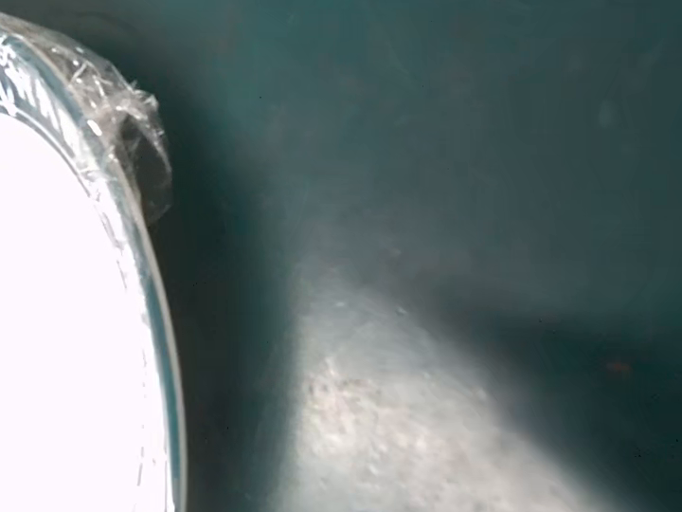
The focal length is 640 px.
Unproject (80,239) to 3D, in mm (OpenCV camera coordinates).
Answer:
(-73, -4, 167)

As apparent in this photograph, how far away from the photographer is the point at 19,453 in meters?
0.193

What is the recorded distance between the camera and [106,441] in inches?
6.79

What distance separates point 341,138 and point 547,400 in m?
0.059

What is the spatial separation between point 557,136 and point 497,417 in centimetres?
4.8

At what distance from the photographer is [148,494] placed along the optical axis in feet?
0.421

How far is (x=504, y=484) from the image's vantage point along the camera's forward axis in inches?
5.22

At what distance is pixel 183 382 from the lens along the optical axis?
164 mm

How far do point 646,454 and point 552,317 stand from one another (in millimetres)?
23

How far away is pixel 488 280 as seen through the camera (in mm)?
129

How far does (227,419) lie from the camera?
15.9cm

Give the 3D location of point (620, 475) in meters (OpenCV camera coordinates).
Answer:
(0.043, 0.033, 0.124)

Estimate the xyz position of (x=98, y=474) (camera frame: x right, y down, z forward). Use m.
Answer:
(-0.070, 0.059, 0.175)

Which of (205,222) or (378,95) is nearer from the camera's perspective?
(378,95)

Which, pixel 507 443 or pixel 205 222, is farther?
pixel 205 222

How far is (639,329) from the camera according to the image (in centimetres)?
12.0

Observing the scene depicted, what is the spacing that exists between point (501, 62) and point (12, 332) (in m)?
0.157

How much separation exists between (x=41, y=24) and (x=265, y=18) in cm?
8.3

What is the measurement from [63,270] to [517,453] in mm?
121

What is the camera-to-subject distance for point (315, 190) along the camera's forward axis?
0.142 m
